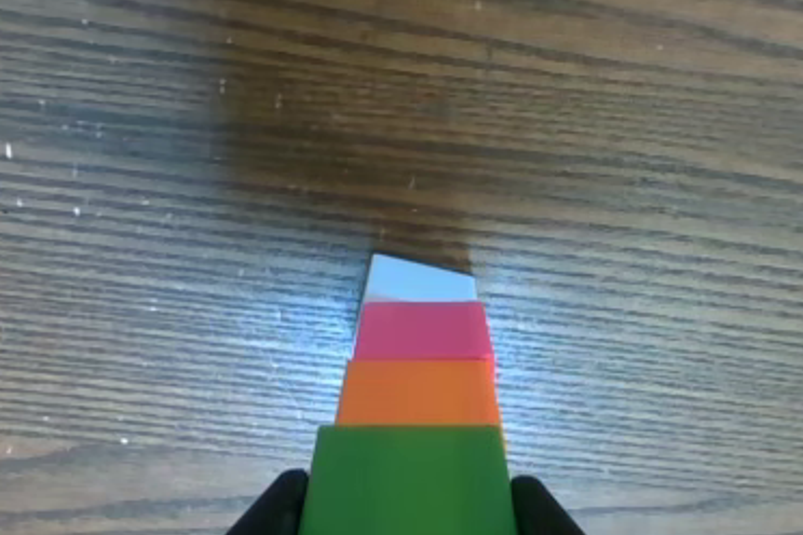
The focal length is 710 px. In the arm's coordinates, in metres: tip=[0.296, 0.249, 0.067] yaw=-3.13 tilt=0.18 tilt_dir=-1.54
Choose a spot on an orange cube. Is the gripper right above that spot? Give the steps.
Orange cube: at (417, 393)
Spot straight below the gripper: (415, 508)
Error right in the image ≈ 0.000 m
Error up in the image ≈ 0.013 m
Image right, in the arm's axes = (cos(yaw), sin(yaw)) = (cos(-3.13), sin(-3.13)) = (-1.000, -0.012)
Image up, in the arm's axes = (-sin(yaw), cos(yaw)) = (0.012, -1.000)
Move = error right · image right + error up · image up = 0.000 · (-1.000, -0.012) + 0.013 · (0.012, -1.000) = (0.000, -0.013) m
New position = tip + move = (0.296, 0.249) + (0.000, -0.013) = (0.296, 0.236) m
Length of the move = √(0.000² + (-0.013)²) = 0.013 m
Lined up (within 0.02 m)? 0.013 < 0.02, so yes
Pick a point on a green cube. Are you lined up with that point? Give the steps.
Green cube: at (406, 490)
Spot straight below the gripper: (415, 508)
Error right in the image ≈ -0.001 m
Error up in the image ≈ 0.011 m
Image right, in the arm's axes = (cos(yaw), sin(yaw)) = (cos(-3.13), sin(-3.13)) = (-1.000, -0.012)
Image up, in the arm's axes = (-sin(yaw), cos(yaw)) = (0.012, -1.000)
Move = error right · image right + error up · image up = -0.001 · (-1.000, -0.012) + 0.011 · (0.012, -1.000) = (0.001, -0.011) m
New position = tip + move = (0.296, 0.249) + (0.001, -0.011) = (0.297, 0.238) m
Length of the move = √(0.001² + (-0.011)²) = 0.011 m
Lined up (within 0.02 m)? 0.011 < 0.02, so yes
